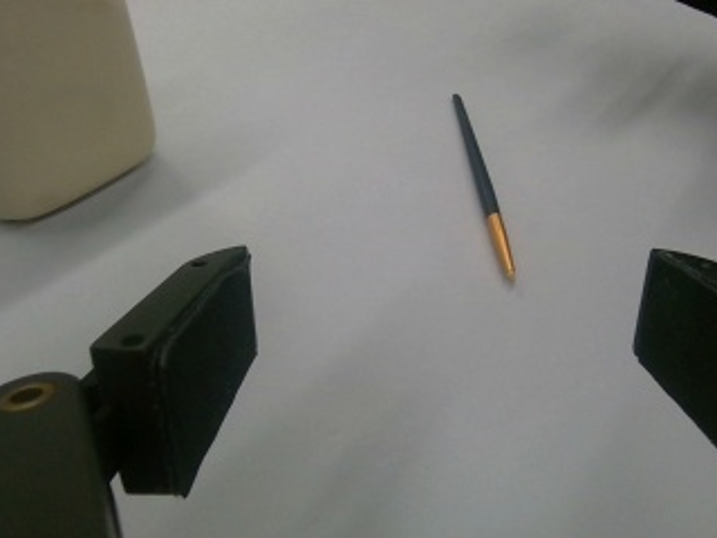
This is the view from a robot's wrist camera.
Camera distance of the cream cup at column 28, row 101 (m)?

0.178 metres

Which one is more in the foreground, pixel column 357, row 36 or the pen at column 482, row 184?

the pen at column 482, row 184

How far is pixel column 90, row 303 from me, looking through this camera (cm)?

19.6 centimetres

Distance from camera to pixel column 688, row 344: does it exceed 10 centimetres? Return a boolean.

false

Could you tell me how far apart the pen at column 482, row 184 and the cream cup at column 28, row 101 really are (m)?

0.198 metres

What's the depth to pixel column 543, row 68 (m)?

0.350 metres

